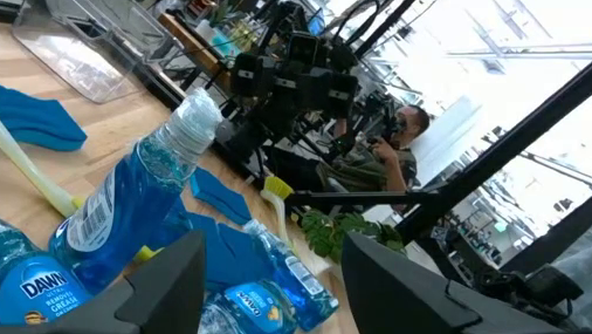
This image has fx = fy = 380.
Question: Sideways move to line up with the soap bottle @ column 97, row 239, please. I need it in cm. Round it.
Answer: left 11 cm

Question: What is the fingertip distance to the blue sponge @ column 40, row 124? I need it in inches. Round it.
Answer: roughly 14 in

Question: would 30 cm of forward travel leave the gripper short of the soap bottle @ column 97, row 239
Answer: no

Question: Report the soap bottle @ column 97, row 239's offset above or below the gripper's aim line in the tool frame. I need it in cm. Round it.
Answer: down 6 cm

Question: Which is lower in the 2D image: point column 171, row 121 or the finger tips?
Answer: the finger tips

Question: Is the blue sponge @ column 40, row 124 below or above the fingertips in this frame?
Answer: above

